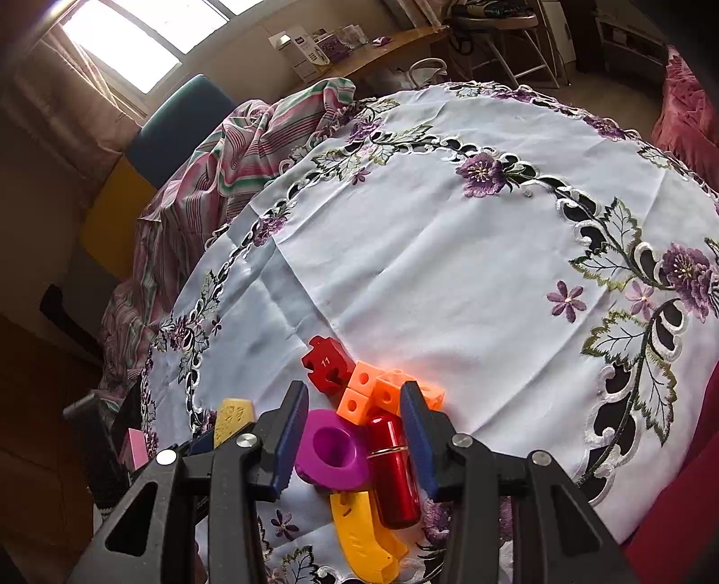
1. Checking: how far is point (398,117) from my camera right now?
32.6 centimetres.
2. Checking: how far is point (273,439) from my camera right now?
7.8 centimetres.
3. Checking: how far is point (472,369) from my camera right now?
15.9 centimetres.
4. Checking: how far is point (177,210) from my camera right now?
45.0 centimetres.
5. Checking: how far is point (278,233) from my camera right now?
34.1 centimetres.
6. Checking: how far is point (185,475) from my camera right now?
6.1 centimetres.
